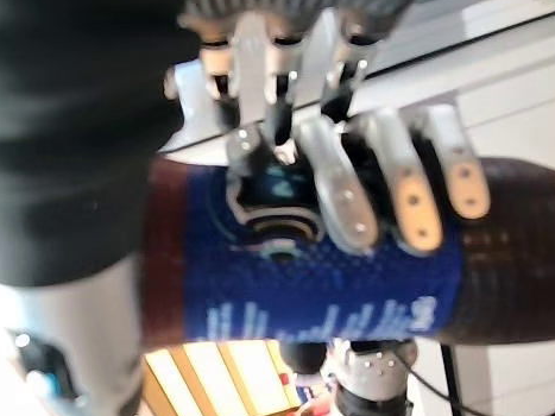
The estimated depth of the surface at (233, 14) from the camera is 2.9 inches.
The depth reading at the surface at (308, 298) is 4.4 inches.
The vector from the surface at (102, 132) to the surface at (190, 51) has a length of 0.8 inches.
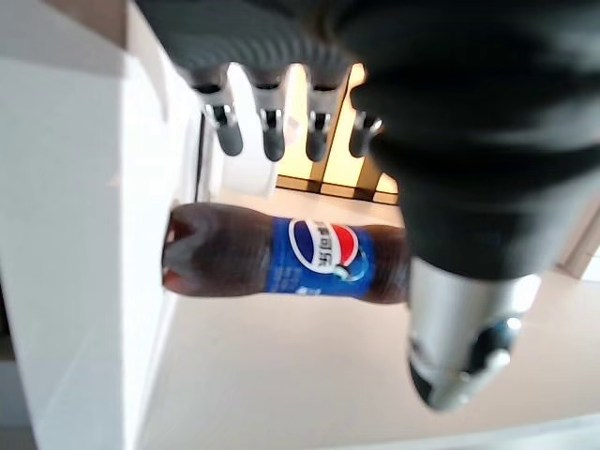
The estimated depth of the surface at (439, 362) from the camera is 3.1 inches.
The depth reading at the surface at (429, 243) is 2.6 inches.
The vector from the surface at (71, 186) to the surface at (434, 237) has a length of 3.3 inches.
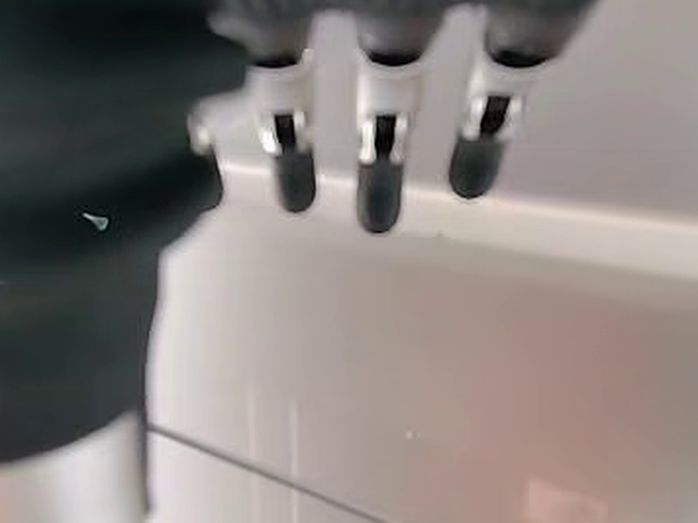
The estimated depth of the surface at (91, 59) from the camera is 2.1 inches.
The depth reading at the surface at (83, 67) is 2.1 inches.
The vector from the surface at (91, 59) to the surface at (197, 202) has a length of 0.7 inches.
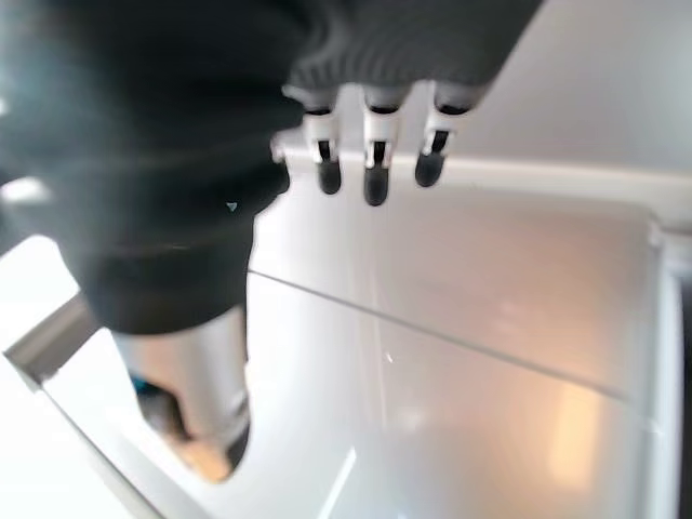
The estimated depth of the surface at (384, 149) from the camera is 6.5 inches.
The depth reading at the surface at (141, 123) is 1.9 inches.
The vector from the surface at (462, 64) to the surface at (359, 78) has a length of 0.8 inches.
